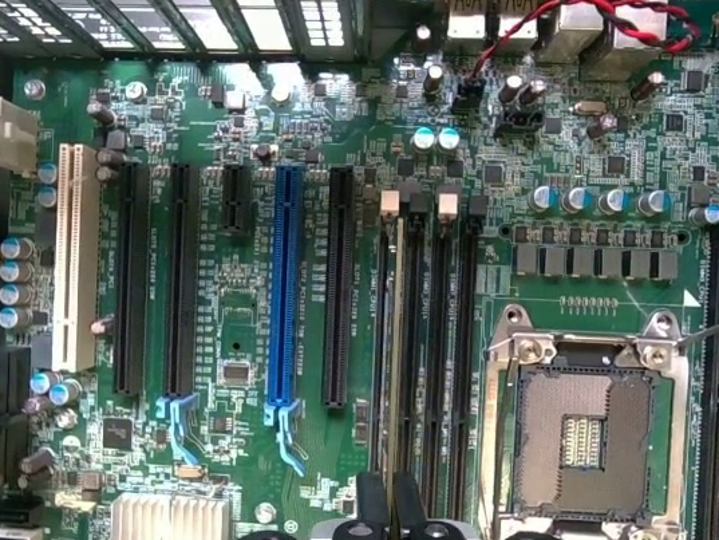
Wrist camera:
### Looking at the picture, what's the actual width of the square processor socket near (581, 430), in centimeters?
5.0 cm

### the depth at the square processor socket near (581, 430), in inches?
8.0 in

